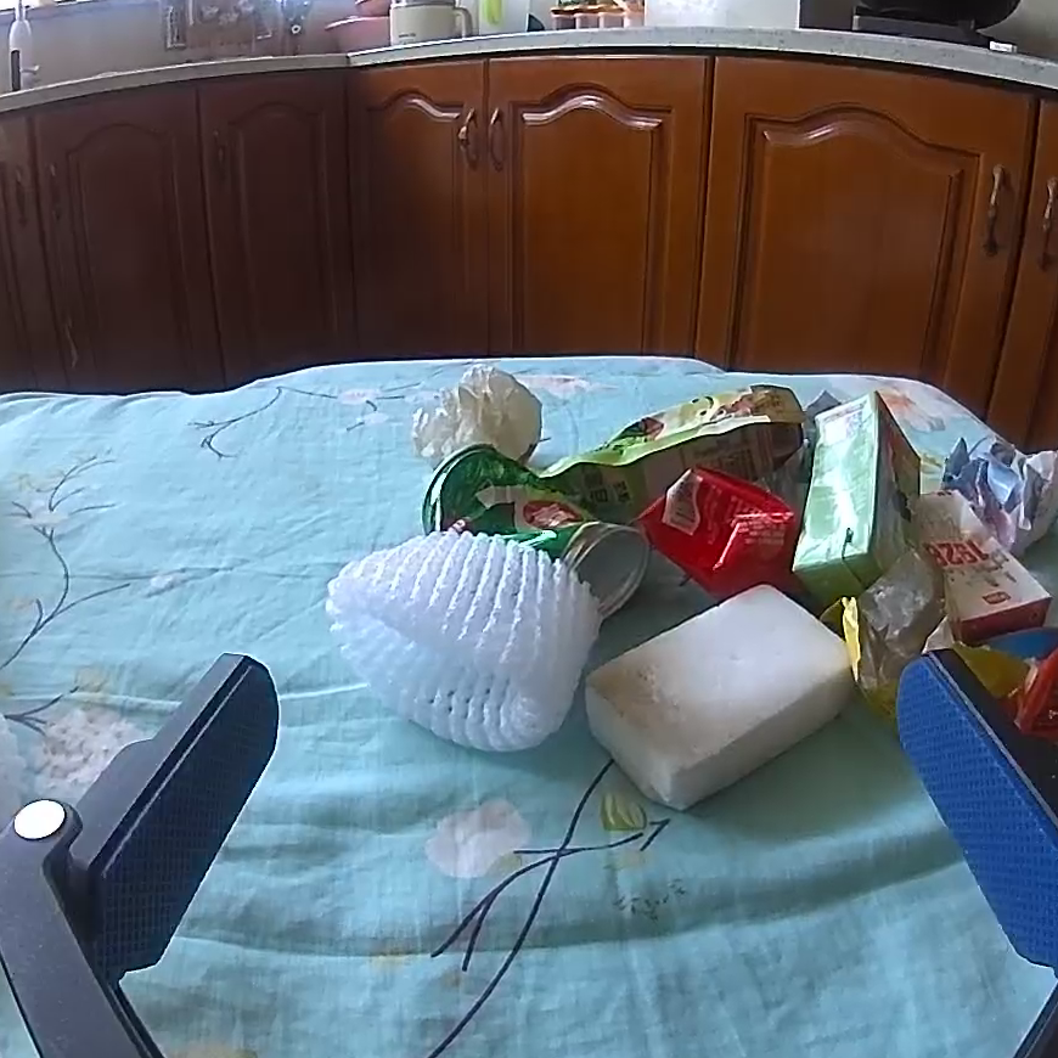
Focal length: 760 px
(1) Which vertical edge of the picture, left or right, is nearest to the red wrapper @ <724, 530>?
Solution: right
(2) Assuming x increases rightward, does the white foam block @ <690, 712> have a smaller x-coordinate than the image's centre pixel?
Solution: no
